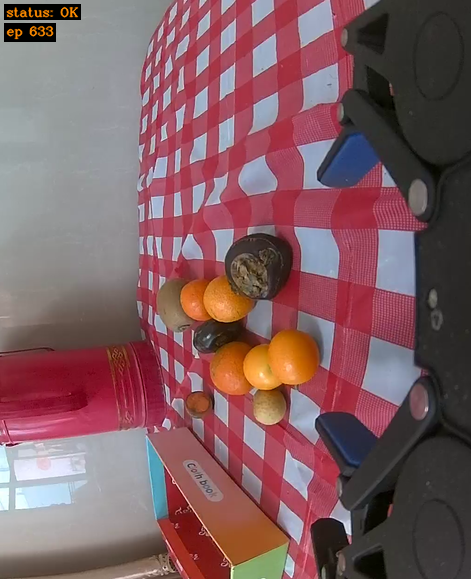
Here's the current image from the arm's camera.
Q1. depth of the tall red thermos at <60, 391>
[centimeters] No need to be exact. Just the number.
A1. 44

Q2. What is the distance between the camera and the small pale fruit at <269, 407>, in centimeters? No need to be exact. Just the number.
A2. 23

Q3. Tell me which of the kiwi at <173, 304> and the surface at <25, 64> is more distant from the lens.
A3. surface at <25, 64>

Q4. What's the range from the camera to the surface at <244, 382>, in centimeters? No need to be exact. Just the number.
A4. 25

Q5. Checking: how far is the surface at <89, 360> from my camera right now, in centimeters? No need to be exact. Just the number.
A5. 50

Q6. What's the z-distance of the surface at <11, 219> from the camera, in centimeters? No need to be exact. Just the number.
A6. 51

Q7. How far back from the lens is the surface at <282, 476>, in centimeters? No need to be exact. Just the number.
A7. 25

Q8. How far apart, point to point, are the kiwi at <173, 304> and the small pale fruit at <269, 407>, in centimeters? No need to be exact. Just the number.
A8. 16

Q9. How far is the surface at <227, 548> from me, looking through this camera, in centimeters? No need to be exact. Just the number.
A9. 23

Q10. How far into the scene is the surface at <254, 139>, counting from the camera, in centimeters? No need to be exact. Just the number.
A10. 25

